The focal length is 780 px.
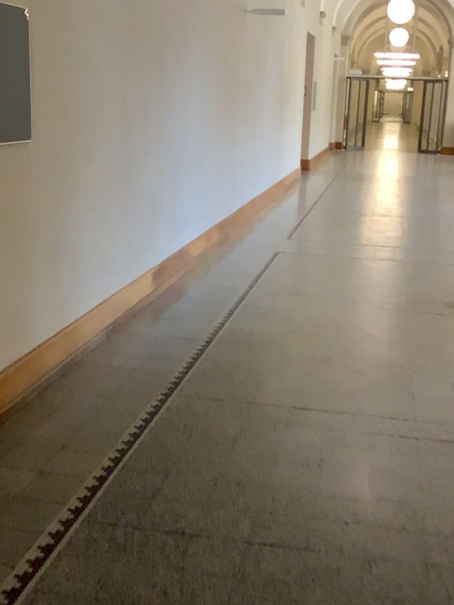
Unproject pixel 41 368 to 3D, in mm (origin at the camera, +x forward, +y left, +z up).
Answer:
(4031, 937, -335)

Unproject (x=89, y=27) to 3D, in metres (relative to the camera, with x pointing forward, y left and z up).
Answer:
(4.20, 0.75, 1.49)

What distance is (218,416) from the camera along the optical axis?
374 centimetres

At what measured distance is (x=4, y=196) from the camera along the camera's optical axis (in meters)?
3.52

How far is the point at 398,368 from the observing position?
442 centimetres

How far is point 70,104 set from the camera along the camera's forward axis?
4080 mm

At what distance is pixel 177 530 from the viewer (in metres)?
2.79

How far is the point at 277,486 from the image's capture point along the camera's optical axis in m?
3.10

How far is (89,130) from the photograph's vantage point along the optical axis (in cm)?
433

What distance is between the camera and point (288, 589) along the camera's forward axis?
8.15 feet

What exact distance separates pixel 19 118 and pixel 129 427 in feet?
4.81

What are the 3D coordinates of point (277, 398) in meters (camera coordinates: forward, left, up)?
(3.98, -0.25, -0.49)

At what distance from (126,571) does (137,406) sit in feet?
4.38

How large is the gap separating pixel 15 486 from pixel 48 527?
1.12 feet

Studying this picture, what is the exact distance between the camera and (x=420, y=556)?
266cm
